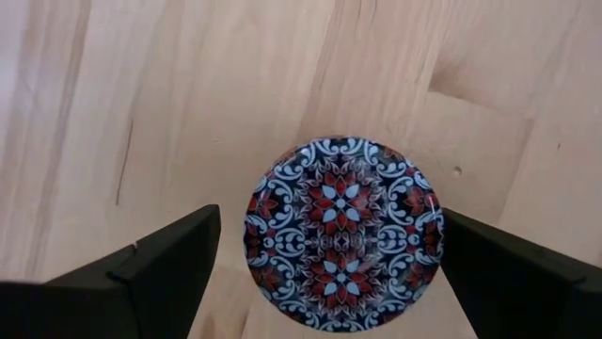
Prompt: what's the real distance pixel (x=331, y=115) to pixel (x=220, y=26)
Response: roughly 5.7 centimetres

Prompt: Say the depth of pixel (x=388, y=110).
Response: roughly 12.5 centimetres

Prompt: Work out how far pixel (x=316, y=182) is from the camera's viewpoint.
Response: roughly 8.9 centimetres

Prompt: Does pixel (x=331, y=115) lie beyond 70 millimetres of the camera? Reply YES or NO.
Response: YES

